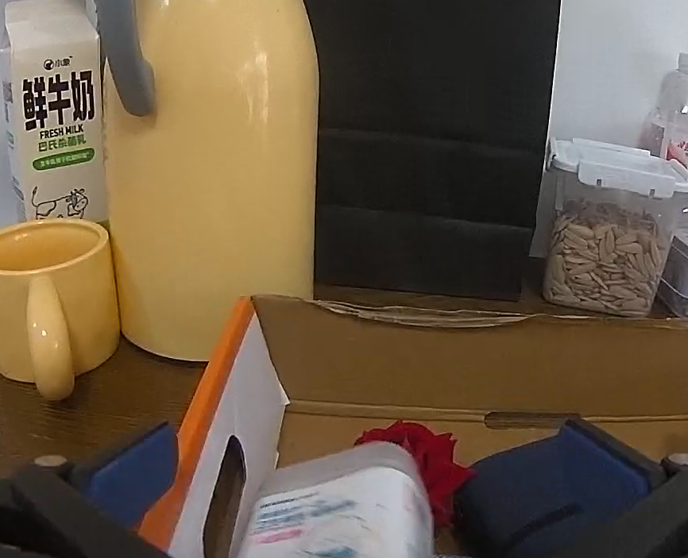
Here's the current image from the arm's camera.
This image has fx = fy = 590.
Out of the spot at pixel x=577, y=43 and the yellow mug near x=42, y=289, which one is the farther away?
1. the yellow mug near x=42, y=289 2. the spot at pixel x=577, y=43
2. the spot at pixel x=577, y=43
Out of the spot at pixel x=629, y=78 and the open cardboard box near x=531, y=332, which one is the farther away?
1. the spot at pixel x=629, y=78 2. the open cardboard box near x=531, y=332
1. the spot at pixel x=629, y=78
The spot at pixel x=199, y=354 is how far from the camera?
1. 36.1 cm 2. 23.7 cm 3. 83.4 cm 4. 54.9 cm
1. 36.1 cm
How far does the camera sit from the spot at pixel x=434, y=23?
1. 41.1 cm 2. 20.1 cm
1. 41.1 cm
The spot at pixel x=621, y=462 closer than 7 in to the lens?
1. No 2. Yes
2. Yes
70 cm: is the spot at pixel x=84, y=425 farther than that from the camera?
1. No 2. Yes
1. No
